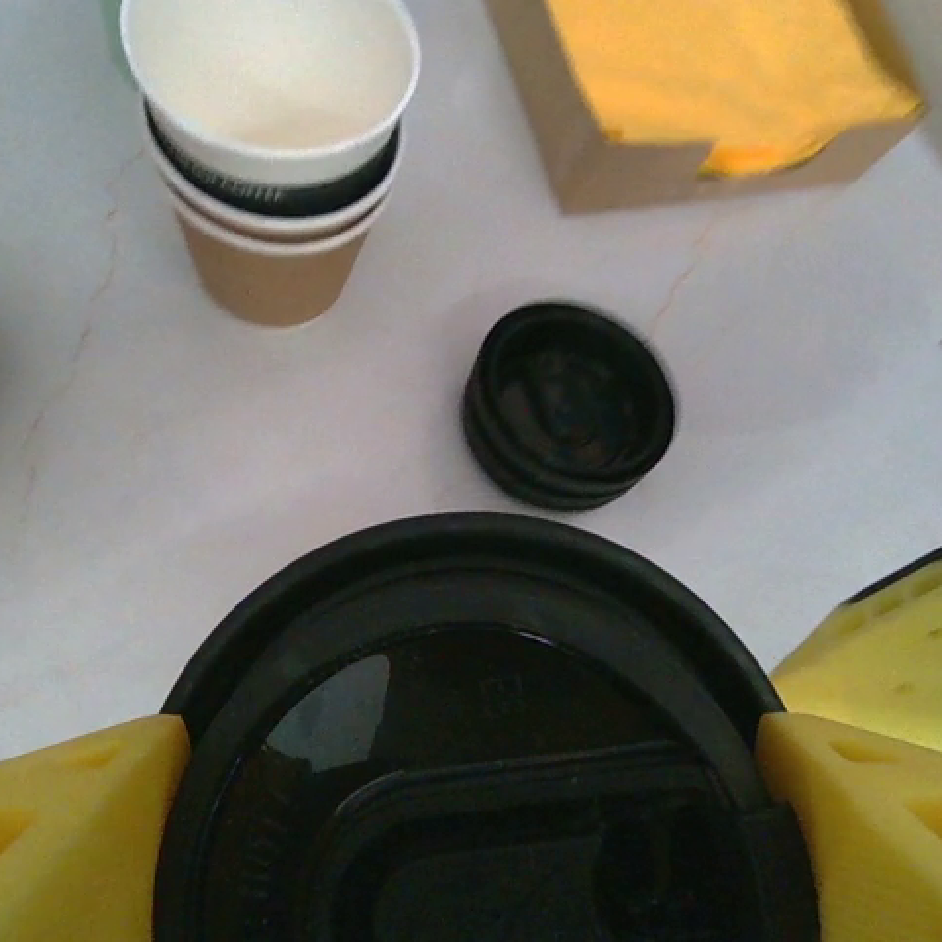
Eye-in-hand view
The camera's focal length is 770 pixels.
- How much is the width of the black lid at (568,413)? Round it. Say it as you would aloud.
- Nine centimetres
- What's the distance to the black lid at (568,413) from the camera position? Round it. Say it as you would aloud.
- Thirty-four centimetres
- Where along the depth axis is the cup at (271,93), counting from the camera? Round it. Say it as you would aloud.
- Twenty-seven centimetres
